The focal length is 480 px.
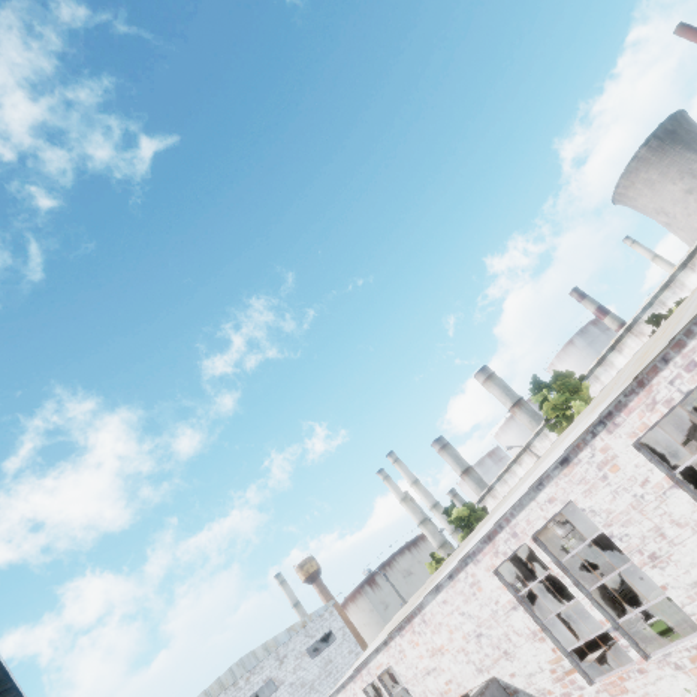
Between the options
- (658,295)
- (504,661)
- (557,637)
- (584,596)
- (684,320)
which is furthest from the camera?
(658,295)

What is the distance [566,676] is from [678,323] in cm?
898

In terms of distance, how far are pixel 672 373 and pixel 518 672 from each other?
31.7 feet

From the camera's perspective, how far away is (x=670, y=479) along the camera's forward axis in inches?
325

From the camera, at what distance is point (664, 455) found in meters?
19.7

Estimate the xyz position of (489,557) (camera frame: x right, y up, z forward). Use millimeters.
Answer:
(3726, -5448, 12305)

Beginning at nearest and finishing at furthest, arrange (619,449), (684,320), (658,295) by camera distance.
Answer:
(684,320) < (619,449) < (658,295)

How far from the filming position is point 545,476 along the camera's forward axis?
1031cm

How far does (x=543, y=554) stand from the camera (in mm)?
10919

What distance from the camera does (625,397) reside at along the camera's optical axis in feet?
27.8

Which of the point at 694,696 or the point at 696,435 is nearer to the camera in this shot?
the point at 694,696

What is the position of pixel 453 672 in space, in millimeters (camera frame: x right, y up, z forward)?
(3358, -10159, 14899)

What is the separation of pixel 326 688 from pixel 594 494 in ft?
139

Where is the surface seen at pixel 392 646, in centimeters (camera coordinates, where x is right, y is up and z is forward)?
(166, -1081, 1735)

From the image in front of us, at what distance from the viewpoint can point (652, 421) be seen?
8223 mm

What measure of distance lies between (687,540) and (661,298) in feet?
116

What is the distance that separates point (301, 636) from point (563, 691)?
38.5 metres

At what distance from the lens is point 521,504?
11035mm

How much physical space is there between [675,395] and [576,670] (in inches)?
299

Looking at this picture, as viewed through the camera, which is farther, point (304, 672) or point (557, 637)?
point (304, 672)

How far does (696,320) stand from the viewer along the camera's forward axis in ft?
23.9

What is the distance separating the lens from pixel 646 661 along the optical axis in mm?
9626
